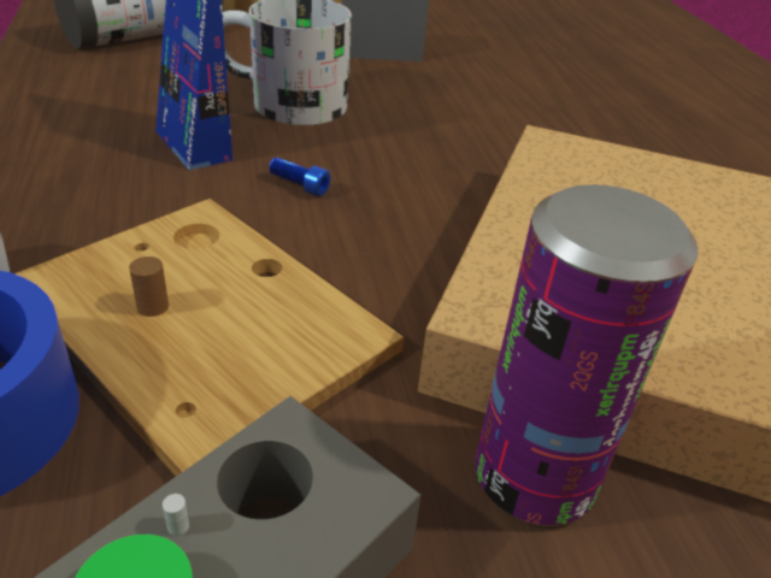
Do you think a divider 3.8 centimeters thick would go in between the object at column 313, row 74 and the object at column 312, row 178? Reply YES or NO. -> YES
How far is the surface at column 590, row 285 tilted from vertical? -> approximately 0 degrees
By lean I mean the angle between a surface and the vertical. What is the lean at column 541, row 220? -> approximately 46 degrees
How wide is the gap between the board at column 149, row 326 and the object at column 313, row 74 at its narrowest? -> approximately 13.6 centimeters
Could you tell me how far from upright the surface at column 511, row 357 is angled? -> approximately 0 degrees
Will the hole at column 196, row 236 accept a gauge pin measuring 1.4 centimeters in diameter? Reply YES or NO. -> YES
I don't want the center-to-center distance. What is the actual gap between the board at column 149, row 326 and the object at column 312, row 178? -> approximately 5.3 centimeters
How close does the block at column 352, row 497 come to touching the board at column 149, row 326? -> approximately 1.2 centimeters
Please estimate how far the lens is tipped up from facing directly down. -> approximately 52 degrees
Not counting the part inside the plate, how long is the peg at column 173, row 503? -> approximately 1.3 centimeters
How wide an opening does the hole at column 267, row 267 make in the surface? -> approximately 1.7 centimeters
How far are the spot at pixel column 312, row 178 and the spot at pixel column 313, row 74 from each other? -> approximately 11.4 centimeters
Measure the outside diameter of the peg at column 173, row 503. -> approximately 0.7 centimeters
